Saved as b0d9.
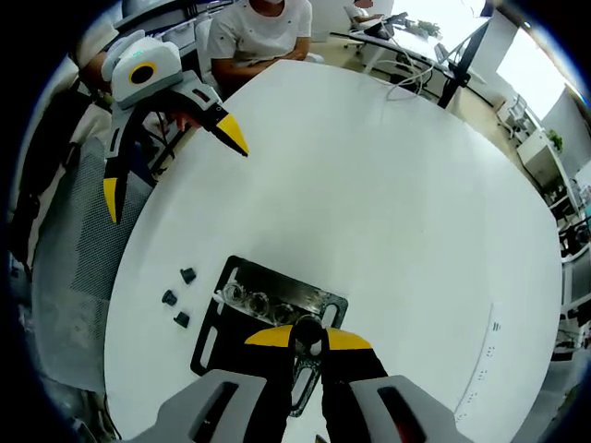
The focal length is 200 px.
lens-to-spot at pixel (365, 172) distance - 25.4 centimeters.
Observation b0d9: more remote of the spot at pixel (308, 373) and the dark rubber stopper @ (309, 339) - The spot at pixel (308, 373).
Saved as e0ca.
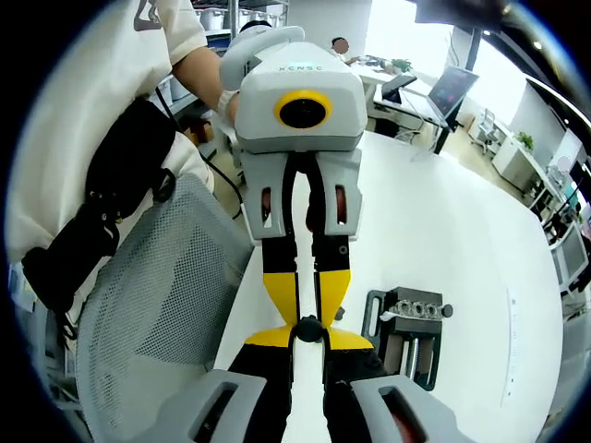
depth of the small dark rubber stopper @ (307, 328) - 11.7 centimeters.
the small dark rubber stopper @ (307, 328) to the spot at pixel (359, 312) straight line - 16.2 centimeters.
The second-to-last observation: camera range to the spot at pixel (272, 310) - 15.2 centimeters.
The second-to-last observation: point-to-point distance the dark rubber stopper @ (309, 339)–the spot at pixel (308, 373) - 10.3 centimeters.
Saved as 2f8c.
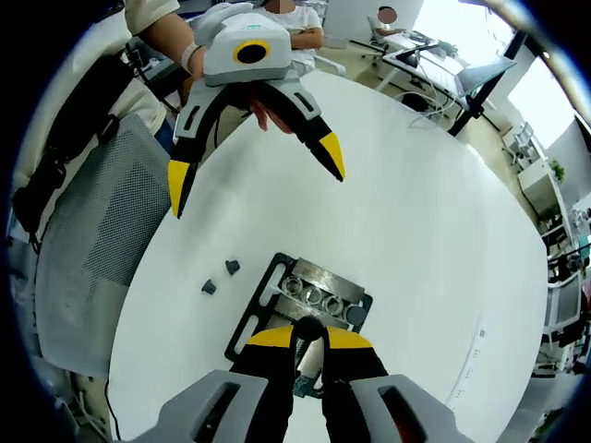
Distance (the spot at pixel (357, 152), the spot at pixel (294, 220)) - 17.2 centimeters.
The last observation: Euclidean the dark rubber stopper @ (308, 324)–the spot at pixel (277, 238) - 14.4 centimeters.
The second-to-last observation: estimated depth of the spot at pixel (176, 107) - 93.1 centimeters.
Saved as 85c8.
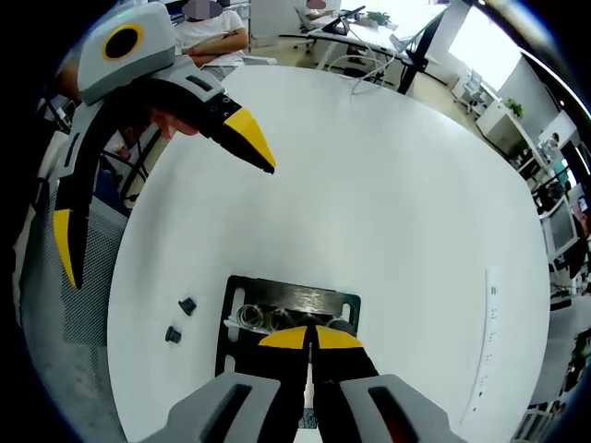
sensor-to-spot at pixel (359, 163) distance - 26.0 centimeters.
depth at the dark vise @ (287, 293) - 15.1 centimeters.
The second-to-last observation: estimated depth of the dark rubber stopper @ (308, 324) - 12.0 centimeters.
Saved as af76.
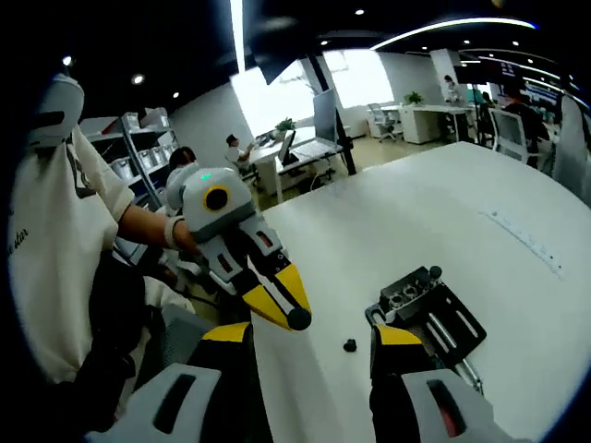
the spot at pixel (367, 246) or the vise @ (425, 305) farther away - The spot at pixel (367, 246).
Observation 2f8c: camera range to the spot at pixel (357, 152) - 31.3 centimeters.
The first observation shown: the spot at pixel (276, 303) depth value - 15.6 centimeters.
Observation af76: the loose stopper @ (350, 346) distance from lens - 22.8 centimeters.
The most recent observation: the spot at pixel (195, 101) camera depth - 305.9 centimeters.
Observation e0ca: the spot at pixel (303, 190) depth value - 37.4 centimeters.
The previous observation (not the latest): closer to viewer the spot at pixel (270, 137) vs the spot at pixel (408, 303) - The spot at pixel (408, 303).
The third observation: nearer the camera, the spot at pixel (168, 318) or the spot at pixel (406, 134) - The spot at pixel (168, 318).
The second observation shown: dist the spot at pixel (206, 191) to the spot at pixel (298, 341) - 23.1 centimeters.
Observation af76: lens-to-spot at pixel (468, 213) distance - 34.7 centimeters.
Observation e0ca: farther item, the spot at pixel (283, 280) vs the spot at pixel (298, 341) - The spot at pixel (298, 341).
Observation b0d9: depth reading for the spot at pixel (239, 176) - 24.6 centimeters.
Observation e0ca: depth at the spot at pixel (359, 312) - 25.2 centimeters.
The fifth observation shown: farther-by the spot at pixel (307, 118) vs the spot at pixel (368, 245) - 333.1 centimeters.
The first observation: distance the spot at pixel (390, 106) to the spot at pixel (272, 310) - 42.5 centimeters.
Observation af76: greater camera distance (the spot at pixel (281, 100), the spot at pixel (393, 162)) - The spot at pixel (281, 100).
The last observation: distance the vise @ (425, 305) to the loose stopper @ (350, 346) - 11.3 centimeters.
